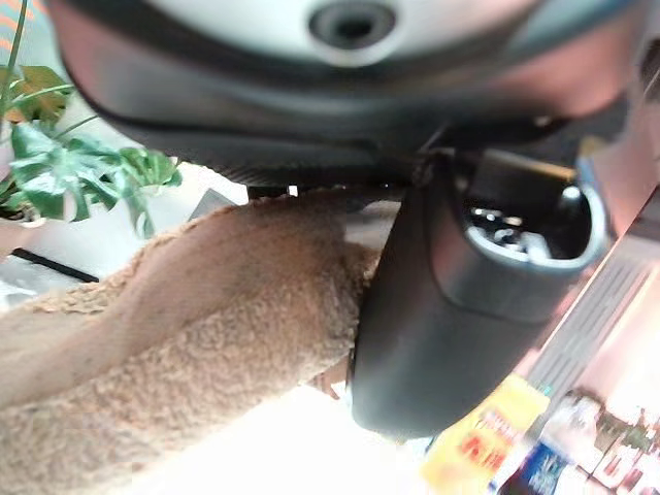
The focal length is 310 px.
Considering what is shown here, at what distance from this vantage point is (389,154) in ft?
0.208

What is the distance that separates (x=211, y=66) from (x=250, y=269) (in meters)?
0.046

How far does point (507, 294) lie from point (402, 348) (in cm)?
3.1

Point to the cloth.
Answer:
(175, 339)

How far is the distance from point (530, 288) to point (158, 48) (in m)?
0.077

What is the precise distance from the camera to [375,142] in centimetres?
6.1

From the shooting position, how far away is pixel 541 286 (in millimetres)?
62

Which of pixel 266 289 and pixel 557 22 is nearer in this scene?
pixel 557 22

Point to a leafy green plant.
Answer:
(72,171)

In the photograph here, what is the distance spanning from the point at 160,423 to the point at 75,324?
1.64 inches

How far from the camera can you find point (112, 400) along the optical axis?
0.076 m

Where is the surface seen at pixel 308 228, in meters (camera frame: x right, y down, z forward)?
(-0.010, -0.009, 0.087)

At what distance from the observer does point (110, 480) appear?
0.075 meters

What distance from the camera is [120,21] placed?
44 millimetres

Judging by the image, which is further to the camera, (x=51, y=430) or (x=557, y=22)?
(x=51, y=430)

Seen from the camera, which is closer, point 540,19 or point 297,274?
point 540,19

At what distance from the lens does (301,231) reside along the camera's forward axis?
0.087 metres

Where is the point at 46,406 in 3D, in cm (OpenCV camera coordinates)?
(-7.1, 3.5, 7.6)

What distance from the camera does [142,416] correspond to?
7.7 cm
